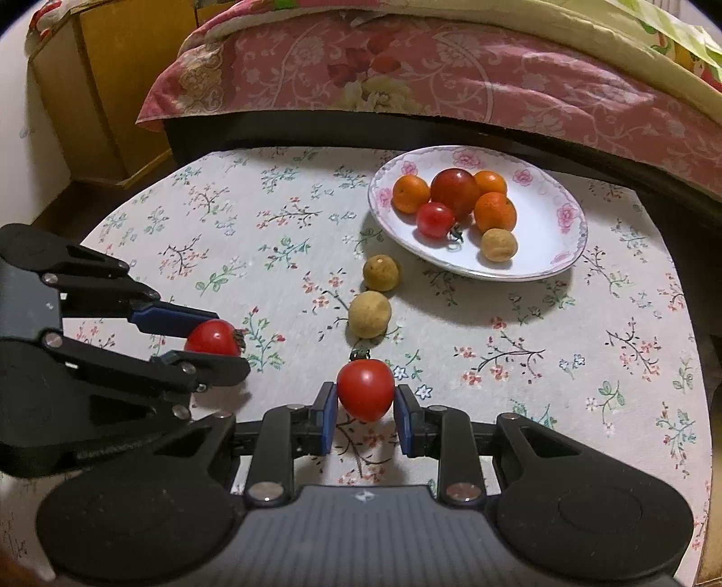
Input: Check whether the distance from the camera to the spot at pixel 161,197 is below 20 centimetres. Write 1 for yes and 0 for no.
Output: 0
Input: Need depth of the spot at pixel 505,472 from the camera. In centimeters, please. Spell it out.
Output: Eight centimetres
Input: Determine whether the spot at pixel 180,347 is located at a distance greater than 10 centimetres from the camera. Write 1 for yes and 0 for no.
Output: 1
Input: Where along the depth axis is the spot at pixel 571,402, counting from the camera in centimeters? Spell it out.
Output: Eighteen centimetres
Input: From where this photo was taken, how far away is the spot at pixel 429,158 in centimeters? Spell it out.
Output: Thirty centimetres
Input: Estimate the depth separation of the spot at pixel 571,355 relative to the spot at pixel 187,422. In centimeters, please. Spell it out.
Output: Eight centimetres
